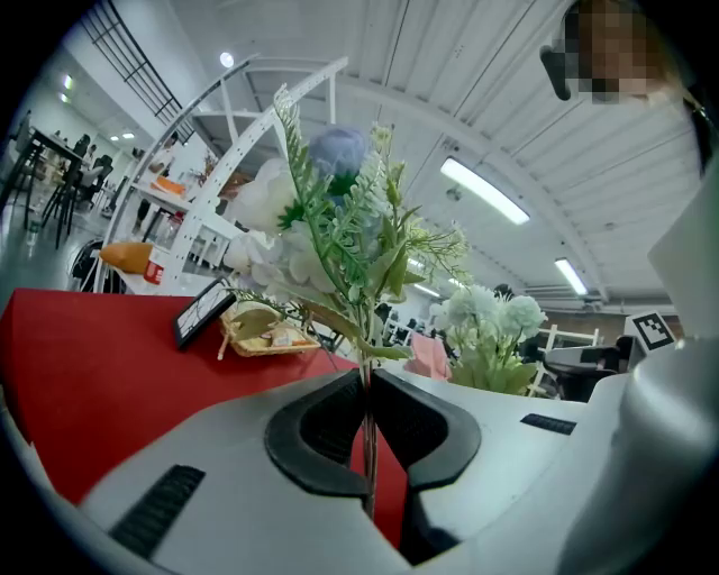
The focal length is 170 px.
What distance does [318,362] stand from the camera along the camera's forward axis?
44.4 centimetres

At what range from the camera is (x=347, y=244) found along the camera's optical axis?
9.7 cm

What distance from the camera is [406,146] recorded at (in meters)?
1.73

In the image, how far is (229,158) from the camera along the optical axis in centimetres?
35.1

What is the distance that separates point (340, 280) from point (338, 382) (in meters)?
0.06

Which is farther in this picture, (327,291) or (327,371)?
(327,371)

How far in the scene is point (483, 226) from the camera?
8.042 feet

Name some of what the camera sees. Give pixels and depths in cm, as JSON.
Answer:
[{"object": "blooms", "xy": [319, 185], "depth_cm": 9.2}]

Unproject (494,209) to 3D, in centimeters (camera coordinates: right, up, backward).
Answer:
(190.7, 114.4, -199.4)

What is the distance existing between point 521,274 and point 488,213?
7.032ft

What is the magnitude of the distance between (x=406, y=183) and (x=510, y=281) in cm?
332.7

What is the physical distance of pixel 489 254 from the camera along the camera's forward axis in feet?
10.27

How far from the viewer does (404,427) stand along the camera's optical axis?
71mm

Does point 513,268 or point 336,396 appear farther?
point 513,268

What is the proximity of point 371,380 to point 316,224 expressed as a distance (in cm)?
10.1

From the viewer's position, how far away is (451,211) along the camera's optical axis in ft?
8.36

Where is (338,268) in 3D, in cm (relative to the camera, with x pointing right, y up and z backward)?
(-1.5, 1.1, -9.8)

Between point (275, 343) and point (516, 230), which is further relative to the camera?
point (516, 230)
